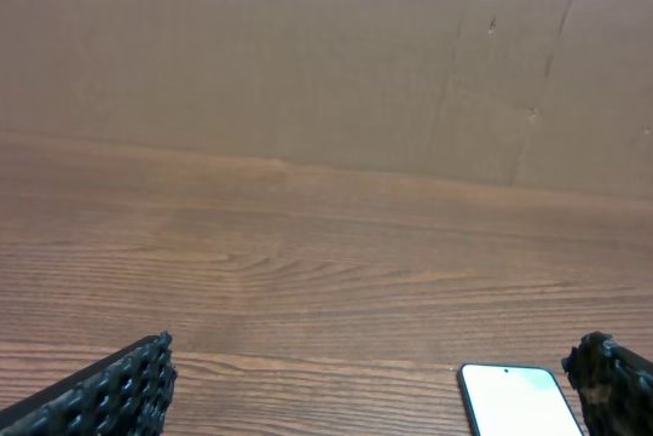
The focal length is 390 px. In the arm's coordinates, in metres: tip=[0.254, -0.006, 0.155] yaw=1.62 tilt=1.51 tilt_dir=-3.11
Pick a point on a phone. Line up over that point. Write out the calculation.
Phone: at (514, 400)
Where the gripper would land: below the image
Offset right in the image ≈ 0.137 m
Offset up in the image ≈ 0.113 m
Image right, in the arm's axes = (cos(yaw), sin(yaw)) = (cos(1.62), sin(1.62)) = (-0.049, 0.999)
Image up, in the arm's axes = (-sin(yaw), cos(yaw)) = (-0.999, -0.049)
Move = offset right × image right + offset up × image up = 0.137 × (-0.049, 0.999) + 0.113 × (-0.999, -0.049) = (-0.120, 0.131) m
Goal = tip + move = (0.254, -0.006) + (-0.120, 0.131) = (0.134, 0.125) m
Length of the move = √((-0.120)² + 0.131²) = 0.178 m
Lined up before moving (within 0.02 m)? 0.178 ≥ 0.02, so no
